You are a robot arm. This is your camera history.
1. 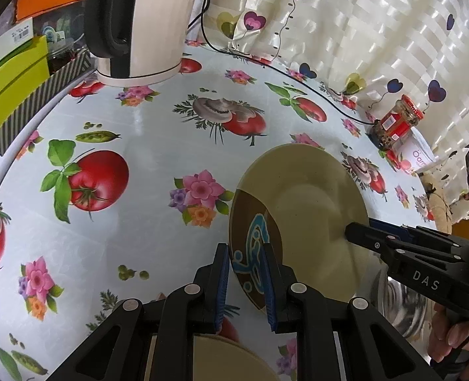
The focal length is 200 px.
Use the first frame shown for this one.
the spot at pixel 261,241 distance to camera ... 5.3 inches.
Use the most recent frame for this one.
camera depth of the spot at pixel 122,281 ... 5.0 inches.
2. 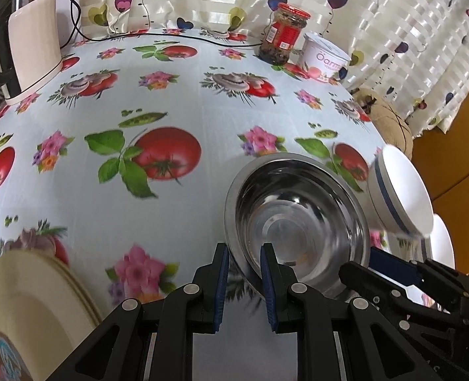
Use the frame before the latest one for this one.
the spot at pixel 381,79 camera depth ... 12.7 inches.
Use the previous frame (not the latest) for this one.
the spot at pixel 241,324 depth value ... 5.4 inches.
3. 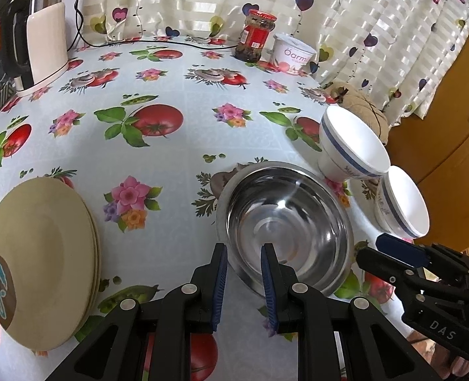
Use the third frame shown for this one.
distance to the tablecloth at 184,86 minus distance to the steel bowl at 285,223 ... 3.9 inches.
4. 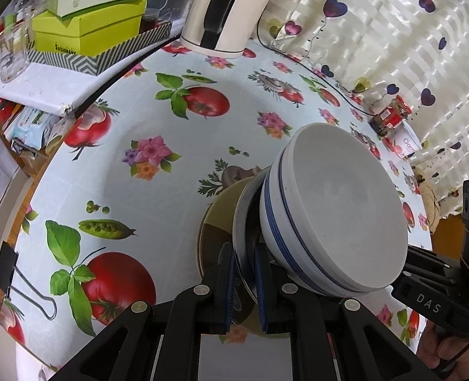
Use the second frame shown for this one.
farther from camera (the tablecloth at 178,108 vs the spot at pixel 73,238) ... The tablecloth at 178,108.
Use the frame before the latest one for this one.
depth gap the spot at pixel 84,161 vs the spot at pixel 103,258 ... 1.6 inches.
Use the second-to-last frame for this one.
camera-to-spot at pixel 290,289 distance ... 2.9 inches.
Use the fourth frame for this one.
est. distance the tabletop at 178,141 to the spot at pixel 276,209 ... 6.3 inches.
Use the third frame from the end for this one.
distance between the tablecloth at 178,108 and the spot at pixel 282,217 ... 6.6 inches.
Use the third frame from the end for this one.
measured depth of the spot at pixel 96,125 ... 7.1 inches.
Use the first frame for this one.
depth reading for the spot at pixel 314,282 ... 5.5 inches.
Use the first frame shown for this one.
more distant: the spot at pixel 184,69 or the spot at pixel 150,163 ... The spot at pixel 184,69.
